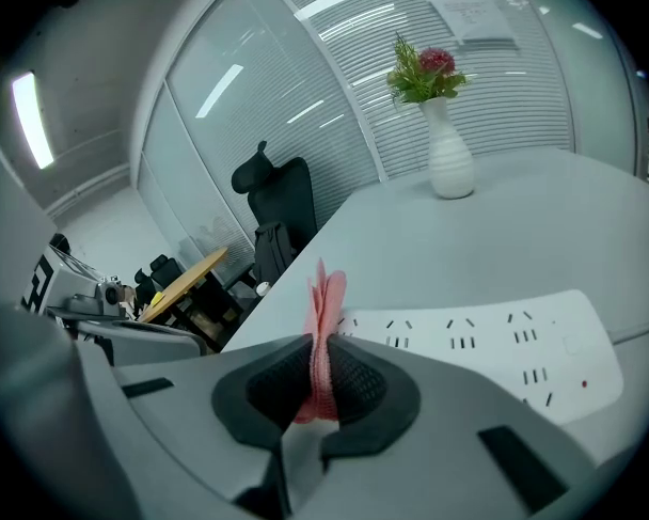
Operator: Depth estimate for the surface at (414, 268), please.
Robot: 7.2 in.
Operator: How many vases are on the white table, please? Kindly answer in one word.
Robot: One
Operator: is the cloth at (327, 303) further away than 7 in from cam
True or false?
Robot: False.
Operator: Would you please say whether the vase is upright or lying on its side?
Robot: The vase is standing upright.
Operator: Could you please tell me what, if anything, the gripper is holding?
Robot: A piece of pink cloth
